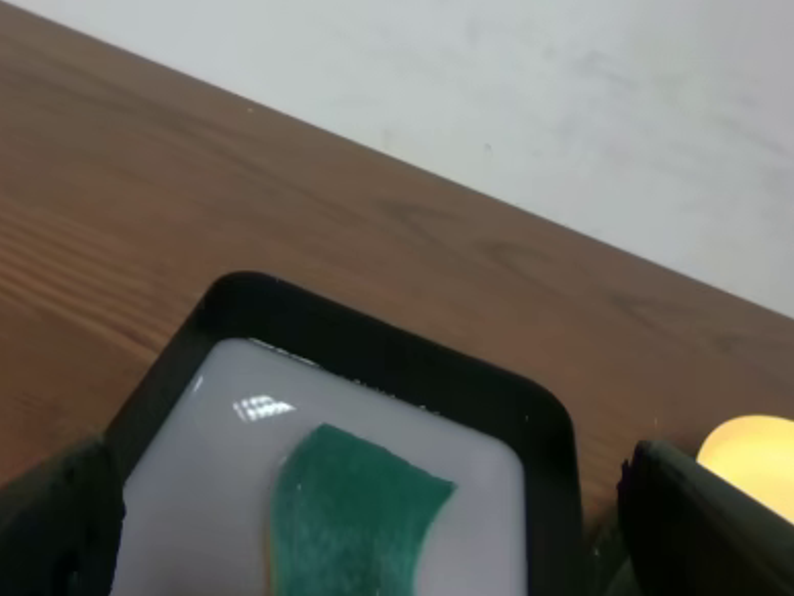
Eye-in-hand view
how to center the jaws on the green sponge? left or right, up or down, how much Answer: 0.006 m left; 0.130 m down.
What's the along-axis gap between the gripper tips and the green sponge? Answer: 0.112 m.
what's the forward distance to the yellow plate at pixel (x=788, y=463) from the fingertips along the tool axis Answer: 0.203 m.
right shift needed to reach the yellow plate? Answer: Yep.
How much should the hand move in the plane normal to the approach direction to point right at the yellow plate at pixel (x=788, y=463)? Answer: 0.231 m right; 0.202 m down.
